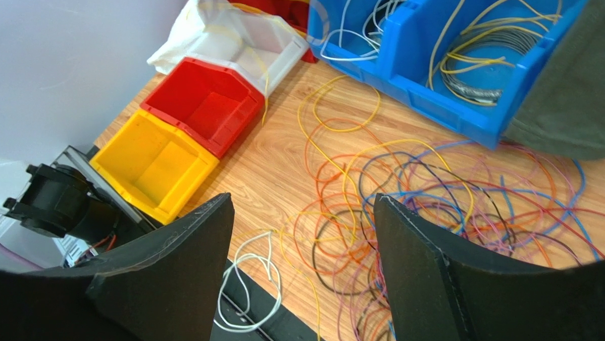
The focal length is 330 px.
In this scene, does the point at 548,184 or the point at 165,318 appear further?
the point at 548,184

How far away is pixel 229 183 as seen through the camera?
0.493 metres

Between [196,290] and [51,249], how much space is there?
2.082 ft

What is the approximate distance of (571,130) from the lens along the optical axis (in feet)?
0.881

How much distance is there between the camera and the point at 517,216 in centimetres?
31.9

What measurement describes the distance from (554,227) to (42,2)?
87.1 centimetres

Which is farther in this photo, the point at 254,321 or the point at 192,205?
the point at 192,205

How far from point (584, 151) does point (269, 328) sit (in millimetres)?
350

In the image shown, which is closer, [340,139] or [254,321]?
[254,321]

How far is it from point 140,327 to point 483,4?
0.527 metres

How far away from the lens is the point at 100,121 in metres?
0.754

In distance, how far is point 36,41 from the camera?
62.1cm

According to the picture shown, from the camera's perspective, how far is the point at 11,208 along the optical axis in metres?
0.396

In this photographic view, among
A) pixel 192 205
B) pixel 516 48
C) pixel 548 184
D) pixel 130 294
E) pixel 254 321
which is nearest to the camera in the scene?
pixel 130 294

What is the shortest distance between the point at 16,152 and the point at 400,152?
0.761m

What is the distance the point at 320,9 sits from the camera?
465 mm

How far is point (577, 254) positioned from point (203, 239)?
339mm

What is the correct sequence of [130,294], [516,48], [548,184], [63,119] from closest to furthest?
[130,294], [548,184], [516,48], [63,119]

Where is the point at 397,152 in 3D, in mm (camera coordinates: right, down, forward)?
(117, -22, 402)

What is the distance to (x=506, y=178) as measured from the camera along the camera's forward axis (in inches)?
13.59

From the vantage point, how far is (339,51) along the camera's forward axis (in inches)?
17.81

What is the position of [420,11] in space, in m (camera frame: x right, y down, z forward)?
(0.136, -0.181, 0.366)

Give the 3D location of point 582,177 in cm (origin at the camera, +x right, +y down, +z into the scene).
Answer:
(27.6, 0.7, 31.7)
